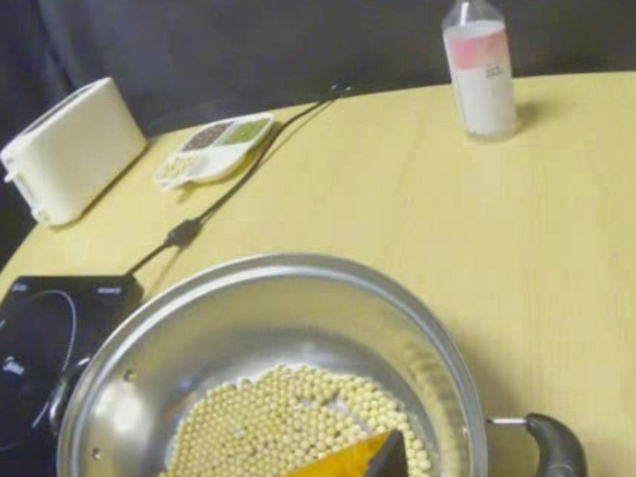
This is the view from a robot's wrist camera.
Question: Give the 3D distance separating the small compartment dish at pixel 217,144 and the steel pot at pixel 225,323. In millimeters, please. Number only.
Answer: 406

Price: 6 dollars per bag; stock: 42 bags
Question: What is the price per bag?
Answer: 6 dollars

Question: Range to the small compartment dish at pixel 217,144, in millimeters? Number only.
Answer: 669

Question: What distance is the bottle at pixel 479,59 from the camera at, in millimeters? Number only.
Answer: 410

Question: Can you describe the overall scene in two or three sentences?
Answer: A large shiny metal pot holding pale round beans sits in the foreground on a light wood-coloured table, with an orange and black object at the bottom edge. A black cooktop with a cord is on the left, and behind it are a white toaster and a white divided dish. A clear bottle with a pink and white label or contents stands towards the back on the right.

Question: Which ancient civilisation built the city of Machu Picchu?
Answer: The Inca

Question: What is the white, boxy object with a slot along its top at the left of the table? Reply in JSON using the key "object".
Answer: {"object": "toaster"}

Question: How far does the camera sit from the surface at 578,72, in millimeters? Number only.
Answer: 529

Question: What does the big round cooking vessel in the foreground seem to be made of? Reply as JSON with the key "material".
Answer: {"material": "metal, likely stainless steel"}

